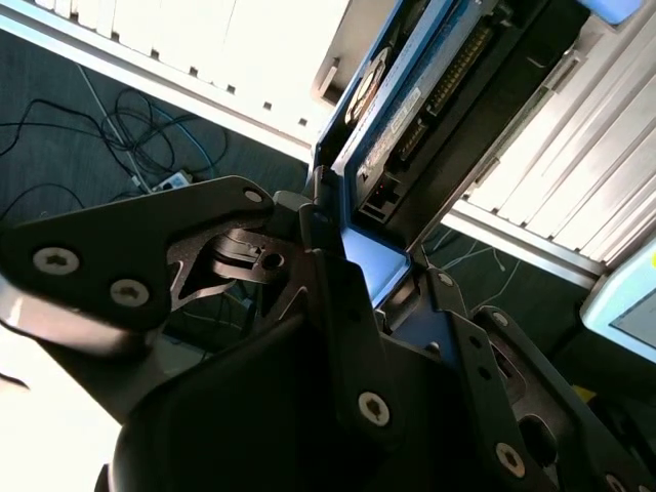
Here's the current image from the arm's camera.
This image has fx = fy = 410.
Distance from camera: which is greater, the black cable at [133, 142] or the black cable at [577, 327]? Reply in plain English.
The black cable at [577, 327] is the farther one.
